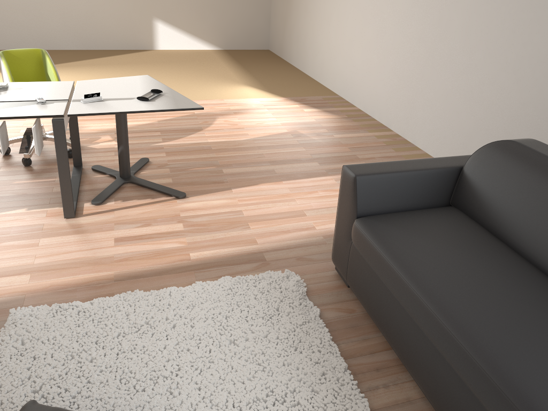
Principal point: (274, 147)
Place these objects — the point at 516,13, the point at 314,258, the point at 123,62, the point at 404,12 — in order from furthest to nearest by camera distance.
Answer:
the point at 123,62 → the point at 404,12 → the point at 516,13 → the point at 314,258

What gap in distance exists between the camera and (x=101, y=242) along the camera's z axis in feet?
9.12

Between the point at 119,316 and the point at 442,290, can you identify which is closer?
the point at 442,290

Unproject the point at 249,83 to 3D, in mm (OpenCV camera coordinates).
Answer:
(-341, -869, 6449)

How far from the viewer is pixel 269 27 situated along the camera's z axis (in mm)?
8780

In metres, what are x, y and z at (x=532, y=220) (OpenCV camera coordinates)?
(1.11, 0.32, 2.03)

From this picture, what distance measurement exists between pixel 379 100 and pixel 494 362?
3898 millimetres

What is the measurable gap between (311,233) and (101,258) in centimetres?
126

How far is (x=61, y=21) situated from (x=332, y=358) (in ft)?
24.4

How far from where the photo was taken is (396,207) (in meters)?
2.38

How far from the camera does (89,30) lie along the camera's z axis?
7.89 m

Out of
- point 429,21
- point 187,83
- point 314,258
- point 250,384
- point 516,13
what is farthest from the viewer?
point 187,83

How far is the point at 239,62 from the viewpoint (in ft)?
25.3

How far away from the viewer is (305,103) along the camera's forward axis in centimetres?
570

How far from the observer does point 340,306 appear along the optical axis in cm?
237

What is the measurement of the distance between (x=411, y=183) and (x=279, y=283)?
86 centimetres

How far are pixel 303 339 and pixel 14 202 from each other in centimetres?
220

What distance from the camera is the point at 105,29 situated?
26.1 ft

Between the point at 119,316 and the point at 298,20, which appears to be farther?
the point at 298,20

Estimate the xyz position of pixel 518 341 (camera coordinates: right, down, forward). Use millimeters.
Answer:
(809, 644, 1559)

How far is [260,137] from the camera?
455cm

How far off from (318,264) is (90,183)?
1829 millimetres

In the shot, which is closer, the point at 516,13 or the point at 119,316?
the point at 119,316
